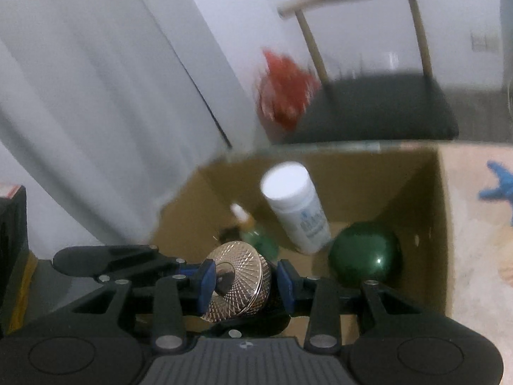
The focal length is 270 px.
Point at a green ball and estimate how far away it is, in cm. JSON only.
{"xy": [365, 251], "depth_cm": 22.8}
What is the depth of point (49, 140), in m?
0.730
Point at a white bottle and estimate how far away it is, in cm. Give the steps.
Pixel: (287, 185)
Edge pixels: (278, 219), (317, 196)
Span in pixels = sqrt((317 - 278)**2 + (219 - 196)**2) = 45 px
Real span ~ 4.6 cm
Distance from the camera = focal length * real span / span in pixels = 270 * 4.6 / 45 = 27.6 cm
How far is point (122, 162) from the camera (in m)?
1.102
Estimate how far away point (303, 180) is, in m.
0.252
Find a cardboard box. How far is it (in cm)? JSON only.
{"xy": [393, 187], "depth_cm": 24.5}
